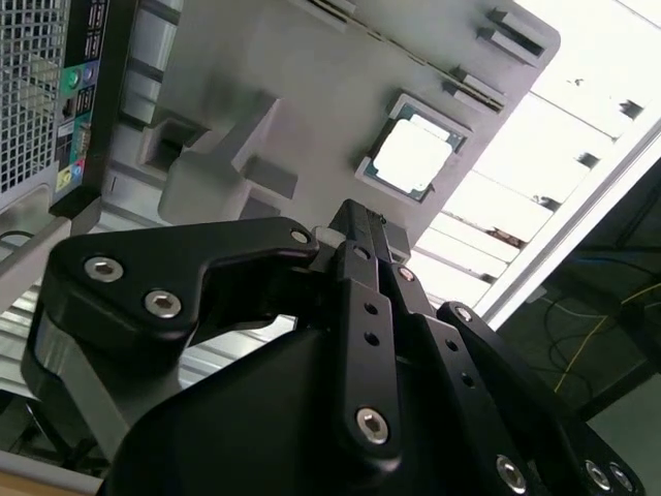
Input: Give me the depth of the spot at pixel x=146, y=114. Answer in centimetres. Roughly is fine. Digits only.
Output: 29
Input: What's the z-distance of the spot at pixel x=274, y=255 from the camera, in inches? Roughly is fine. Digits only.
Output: 4
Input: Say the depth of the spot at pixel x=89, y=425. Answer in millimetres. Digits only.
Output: 70
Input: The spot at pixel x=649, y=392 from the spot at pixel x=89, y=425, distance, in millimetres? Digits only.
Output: 1955
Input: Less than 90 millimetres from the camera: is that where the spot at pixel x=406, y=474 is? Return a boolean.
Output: True
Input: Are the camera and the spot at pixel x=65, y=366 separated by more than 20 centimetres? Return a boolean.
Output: False
